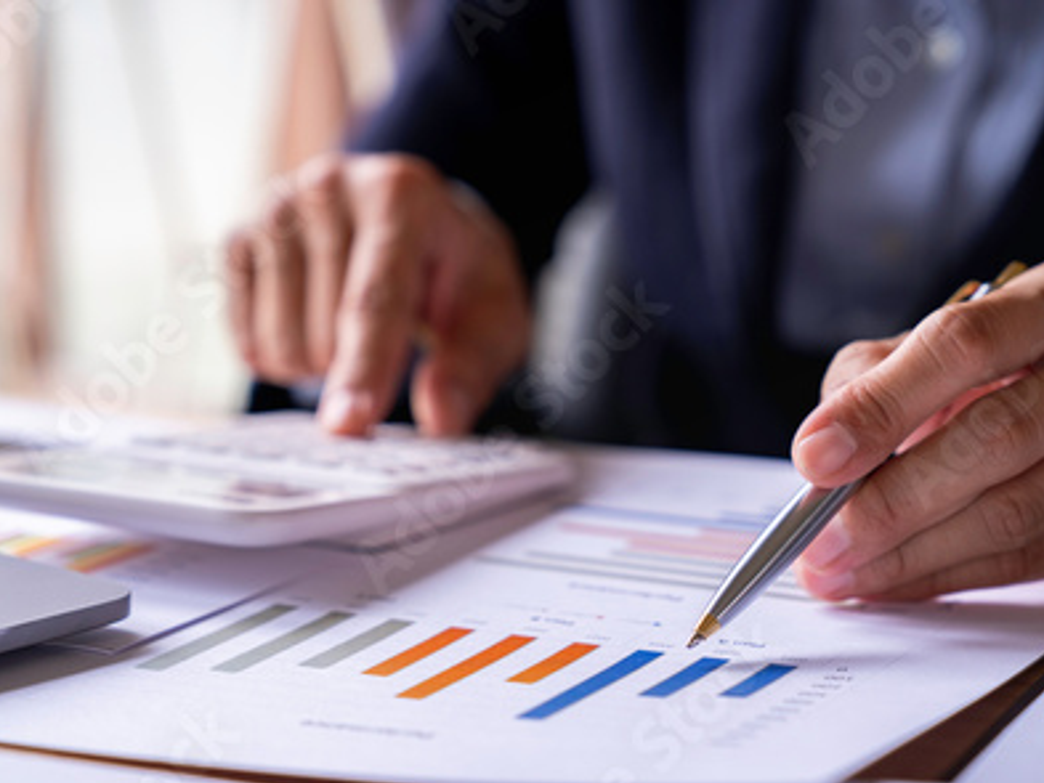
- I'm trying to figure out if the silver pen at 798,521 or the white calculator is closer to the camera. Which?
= silver pen
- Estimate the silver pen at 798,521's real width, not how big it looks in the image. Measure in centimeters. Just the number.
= 1.0
